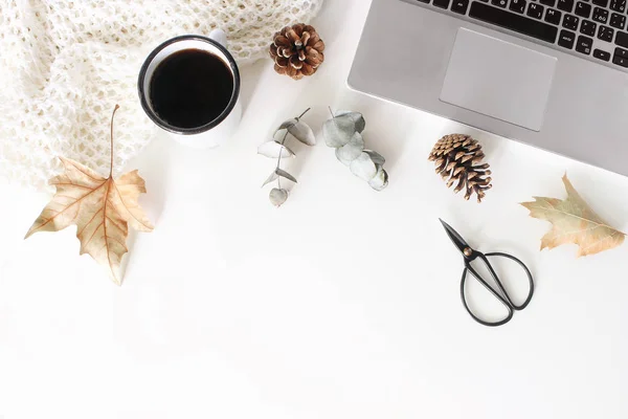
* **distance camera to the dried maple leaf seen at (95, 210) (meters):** 0.668
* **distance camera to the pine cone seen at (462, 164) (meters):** 0.662
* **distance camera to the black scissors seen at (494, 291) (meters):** 0.675
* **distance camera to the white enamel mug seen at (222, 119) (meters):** 0.614
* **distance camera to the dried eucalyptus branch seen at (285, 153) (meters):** 0.675
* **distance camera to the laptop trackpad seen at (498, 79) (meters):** 0.687
